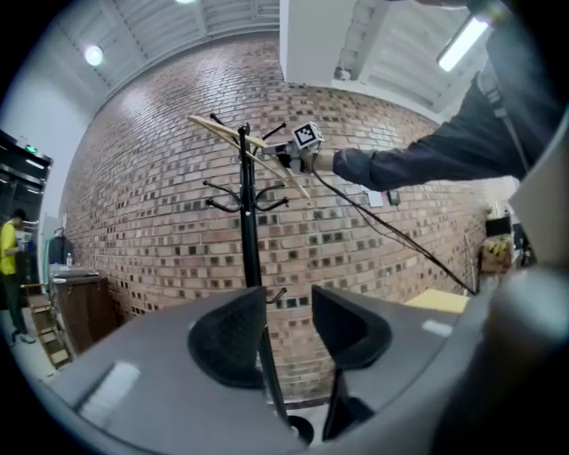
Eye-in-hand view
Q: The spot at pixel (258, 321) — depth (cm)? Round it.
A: 8 cm.
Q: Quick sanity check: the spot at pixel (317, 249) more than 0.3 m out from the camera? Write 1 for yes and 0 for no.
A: 1
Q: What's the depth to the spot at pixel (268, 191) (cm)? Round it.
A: 67 cm.
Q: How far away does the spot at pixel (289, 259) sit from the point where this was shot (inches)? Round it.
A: 25 in.
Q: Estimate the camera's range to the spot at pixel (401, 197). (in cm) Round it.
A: 70 cm.
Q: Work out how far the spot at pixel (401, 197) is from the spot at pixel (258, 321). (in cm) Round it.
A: 101 cm.
